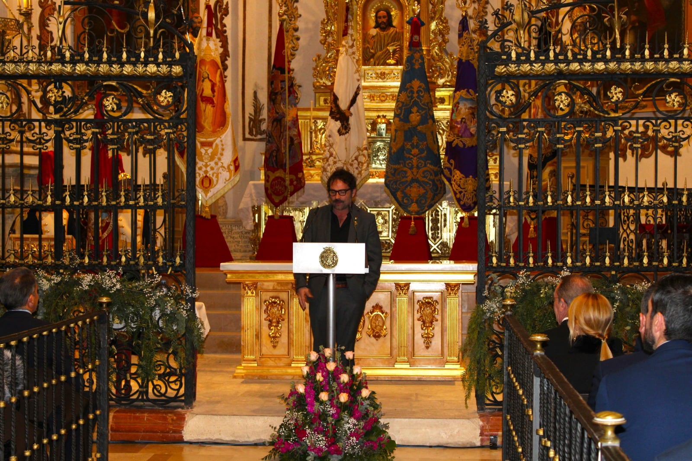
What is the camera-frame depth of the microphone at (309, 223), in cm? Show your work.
Edges: (312, 207), (304, 242)
Actual size across the line of sight ≈ 25.3 cm
Size in pixels = √((312 − 304)² + (242 − 207)²) = 36 px
Focal length ≈ 740 px
Depth = focal length × actual size / size in pixels = 740 × 25.3 / 36 = 520.1 cm
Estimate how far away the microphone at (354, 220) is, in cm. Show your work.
Edges: (353, 203), (353, 242)
Actual size across the line of sight ≈ 27.3 cm
Size in pixels = 242 − 203 = 39 px
Depth = focal length × actual size / size in pixels = 740 × 27.3 / 39 = 518.0 cm
